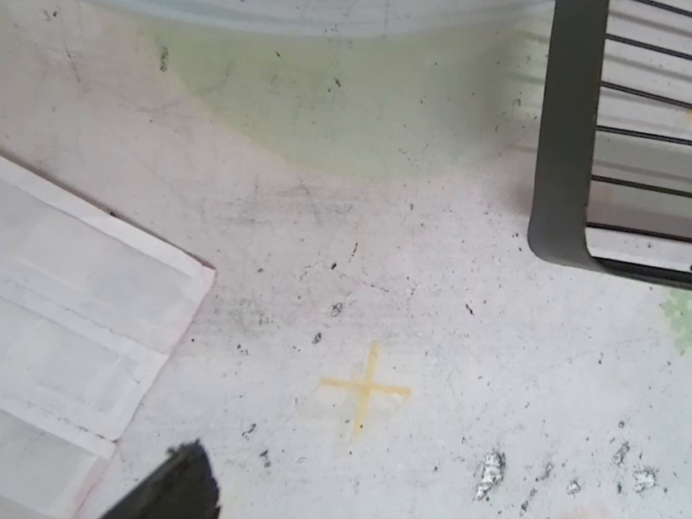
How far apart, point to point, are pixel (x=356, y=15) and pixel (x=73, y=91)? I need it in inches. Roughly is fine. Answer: 4
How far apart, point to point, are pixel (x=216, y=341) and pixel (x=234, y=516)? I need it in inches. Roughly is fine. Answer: 2
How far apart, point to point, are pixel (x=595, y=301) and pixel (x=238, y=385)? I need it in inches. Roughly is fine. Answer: 6
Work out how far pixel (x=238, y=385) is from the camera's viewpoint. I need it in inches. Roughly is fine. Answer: 9
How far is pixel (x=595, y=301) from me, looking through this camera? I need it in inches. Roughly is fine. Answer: 9
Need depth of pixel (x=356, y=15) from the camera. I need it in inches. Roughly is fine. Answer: 8
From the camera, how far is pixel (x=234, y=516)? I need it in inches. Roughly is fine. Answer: 9
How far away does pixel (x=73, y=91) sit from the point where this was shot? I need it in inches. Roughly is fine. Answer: 8
